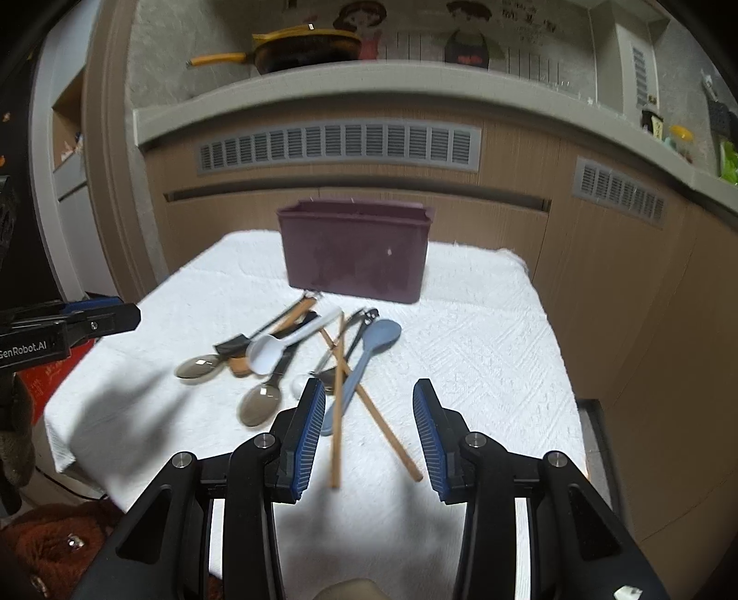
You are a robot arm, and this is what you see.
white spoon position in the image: (282,346)
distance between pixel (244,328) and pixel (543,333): 35.3 cm
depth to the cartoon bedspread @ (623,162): not in the image
